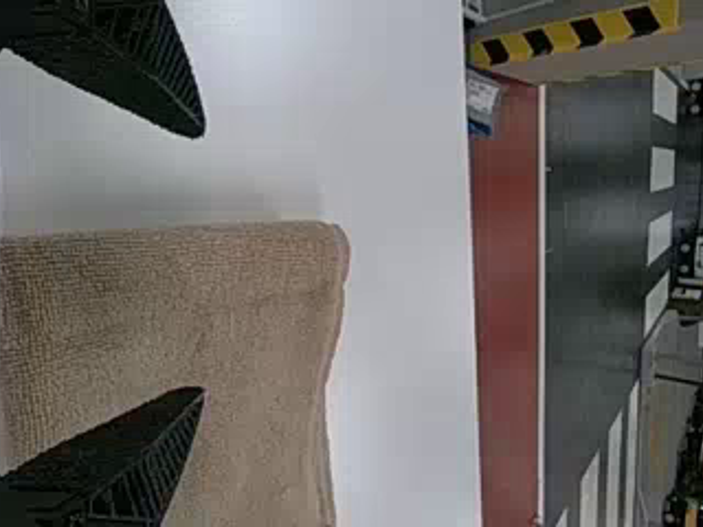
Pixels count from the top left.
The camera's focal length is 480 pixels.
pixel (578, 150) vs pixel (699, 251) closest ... pixel (578, 150)
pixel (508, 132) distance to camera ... 2.4 metres
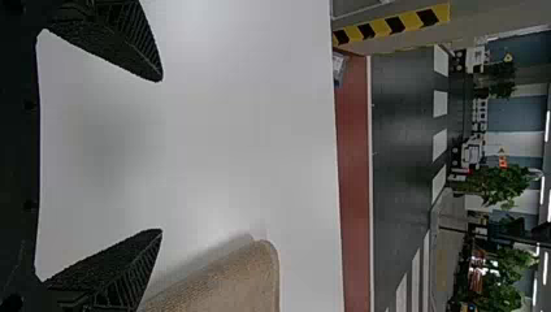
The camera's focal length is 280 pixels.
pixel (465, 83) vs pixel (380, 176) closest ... pixel (380, 176)
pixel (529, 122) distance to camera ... 11.2 metres
